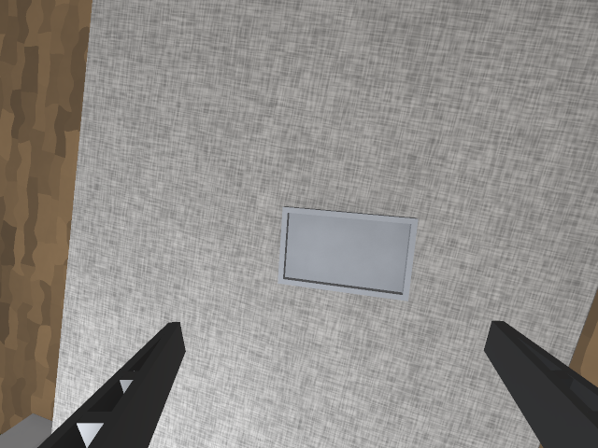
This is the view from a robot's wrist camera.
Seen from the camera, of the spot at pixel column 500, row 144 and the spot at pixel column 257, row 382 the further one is the spot at pixel column 257, row 382.
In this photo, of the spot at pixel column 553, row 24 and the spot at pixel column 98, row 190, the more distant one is the spot at pixel column 98, row 190.
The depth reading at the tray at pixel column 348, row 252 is 28.8 centimeters.
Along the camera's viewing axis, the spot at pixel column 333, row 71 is 27.6 centimeters out.
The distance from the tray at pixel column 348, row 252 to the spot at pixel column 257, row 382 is 16.6 centimeters.
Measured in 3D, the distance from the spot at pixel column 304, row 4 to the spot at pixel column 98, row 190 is 27.5 centimeters.
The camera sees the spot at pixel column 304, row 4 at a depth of 27.4 centimeters.
